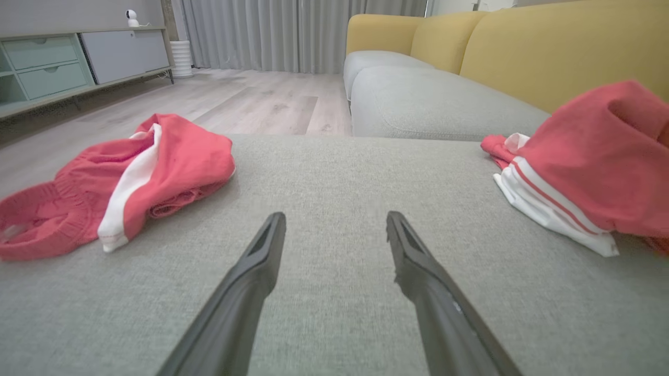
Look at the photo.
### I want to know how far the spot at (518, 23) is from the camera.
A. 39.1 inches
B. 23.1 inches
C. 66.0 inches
A

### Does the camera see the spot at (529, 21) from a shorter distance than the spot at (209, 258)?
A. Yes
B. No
B

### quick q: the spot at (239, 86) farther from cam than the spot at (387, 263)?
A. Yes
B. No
A

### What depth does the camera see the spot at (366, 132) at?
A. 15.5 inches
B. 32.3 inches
B

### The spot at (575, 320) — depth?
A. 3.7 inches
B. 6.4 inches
B

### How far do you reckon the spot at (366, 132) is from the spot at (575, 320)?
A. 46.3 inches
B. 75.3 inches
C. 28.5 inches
C

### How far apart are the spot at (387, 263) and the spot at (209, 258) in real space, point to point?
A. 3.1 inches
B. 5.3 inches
B

